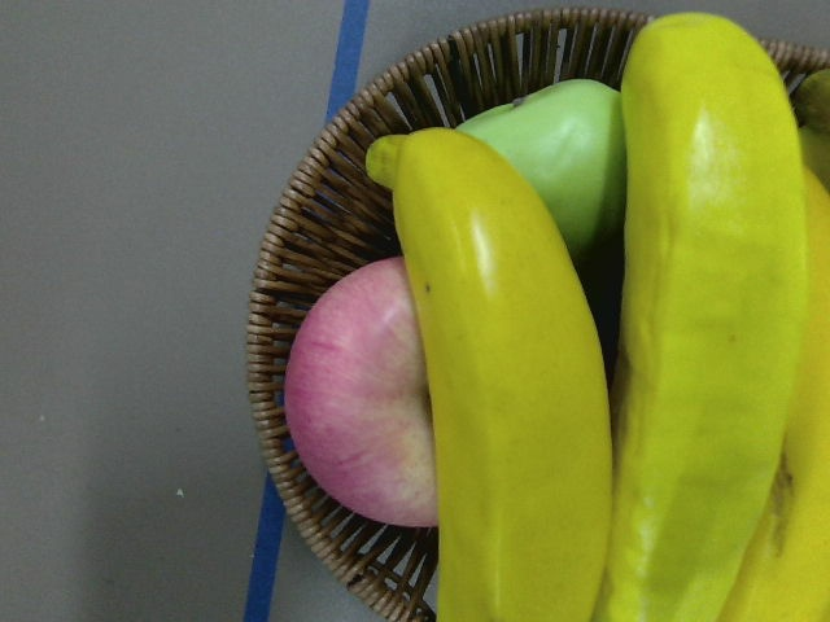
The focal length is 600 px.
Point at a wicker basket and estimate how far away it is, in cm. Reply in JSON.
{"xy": [330, 226], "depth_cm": 22.1}
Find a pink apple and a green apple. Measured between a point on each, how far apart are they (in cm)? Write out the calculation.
Pink apple: pixel (355, 375), depth: about 16.1 cm
Green apple: pixel (560, 135), depth: about 17.2 cm
Difference across the image: about 8.9 cm
Depth difference = 17.2 - 16.1 = 1.1 cm
Total distance = sqrt(difference across the image^2 + depth difference^2) = sqrt(8.9^2 + 1.1^2) = 9.0 cm
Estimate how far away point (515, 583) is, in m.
0.14
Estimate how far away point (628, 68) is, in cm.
15.9
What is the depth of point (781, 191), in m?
0.13
